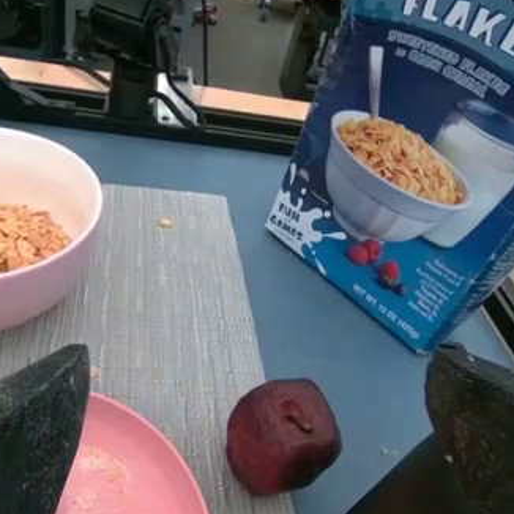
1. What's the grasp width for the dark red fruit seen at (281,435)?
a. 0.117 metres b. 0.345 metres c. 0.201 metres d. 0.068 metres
d.
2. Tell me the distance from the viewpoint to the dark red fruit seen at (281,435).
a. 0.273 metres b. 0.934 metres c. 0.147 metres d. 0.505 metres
a.
